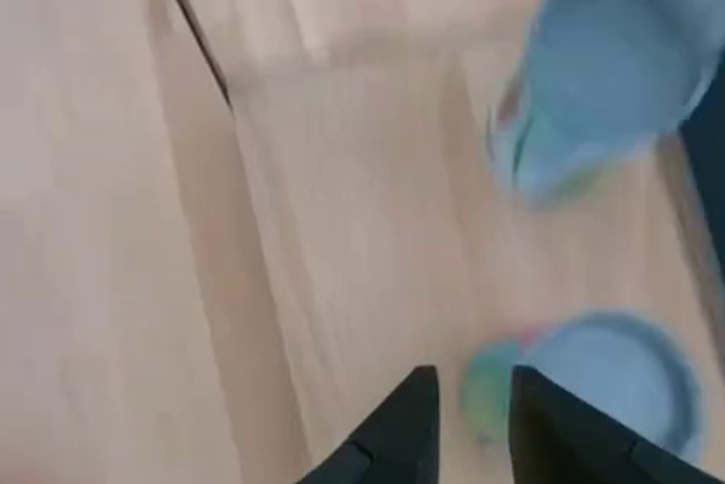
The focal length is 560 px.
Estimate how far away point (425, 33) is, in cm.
32.3
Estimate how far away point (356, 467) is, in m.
0.07
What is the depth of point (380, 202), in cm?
26.6
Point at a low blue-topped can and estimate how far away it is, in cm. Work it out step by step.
Position in the image: (607, 87)
Edge pixels: (524, 57), (672, 129)
Apparent span = sqrt((672 - 524)^2 + (129 - 57)^2) = 165 px
Physical span: about 5.8 cm
Distance from the camera = focal length * physical span / apparent span = 560 * 5.8 / 165 = 19.7 cm
